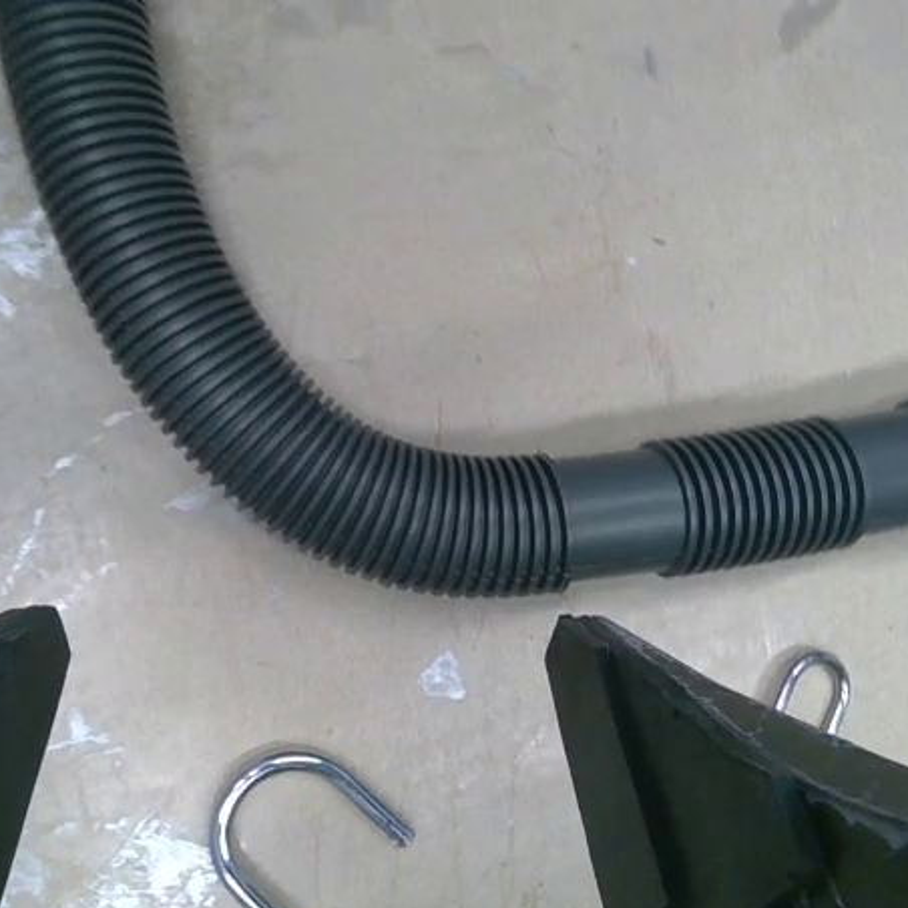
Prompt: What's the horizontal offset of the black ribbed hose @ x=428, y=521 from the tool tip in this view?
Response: Right by 0.032 m.

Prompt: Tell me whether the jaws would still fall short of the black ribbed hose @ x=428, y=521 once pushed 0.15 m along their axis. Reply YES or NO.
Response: NO.

